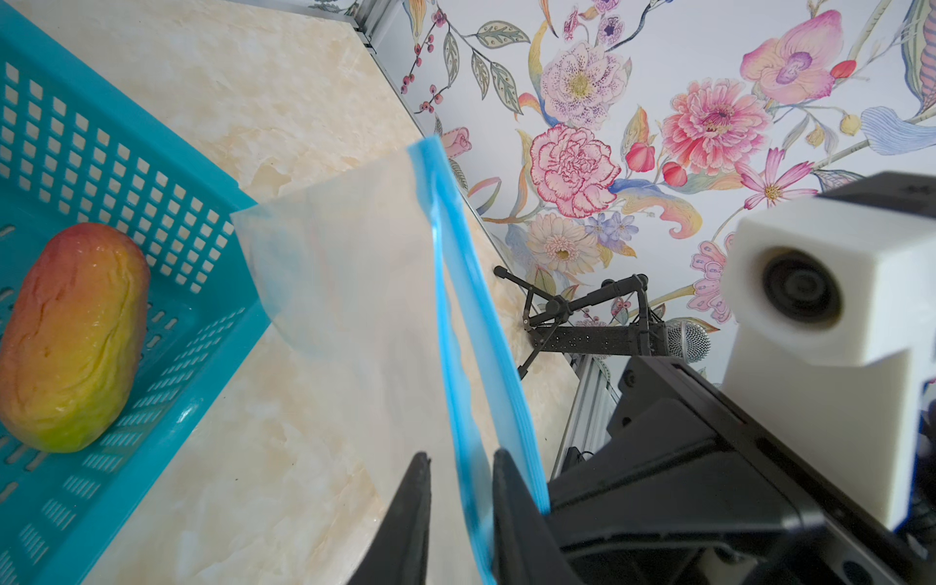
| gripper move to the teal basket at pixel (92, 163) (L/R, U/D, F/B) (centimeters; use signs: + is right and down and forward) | -22.0, -6.1, +14.1 |
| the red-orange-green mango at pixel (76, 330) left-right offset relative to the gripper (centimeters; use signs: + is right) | -20.2 |
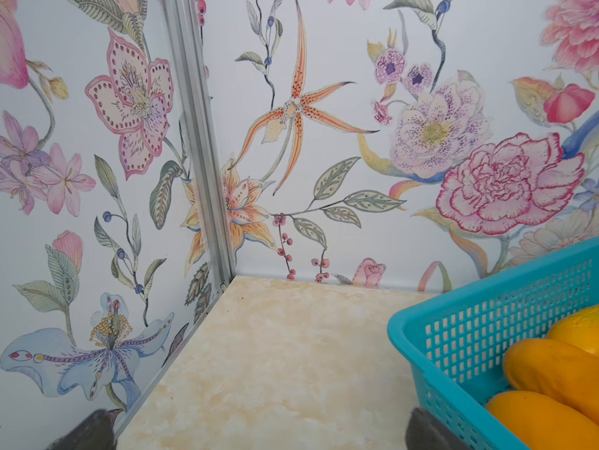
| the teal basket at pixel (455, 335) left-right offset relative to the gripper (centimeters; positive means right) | +19.4 |
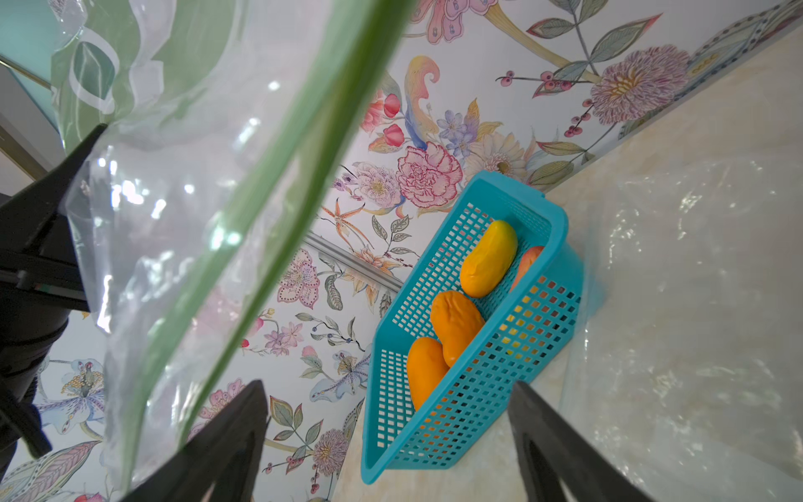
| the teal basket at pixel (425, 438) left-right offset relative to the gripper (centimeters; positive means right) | +3.5 |
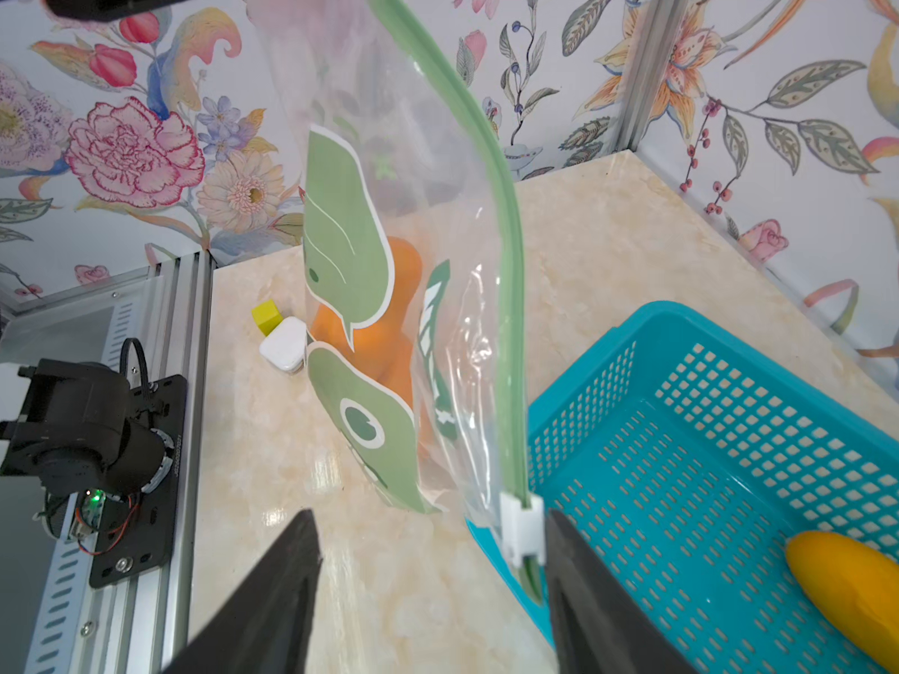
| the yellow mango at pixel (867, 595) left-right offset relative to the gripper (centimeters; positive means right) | +29.3 |
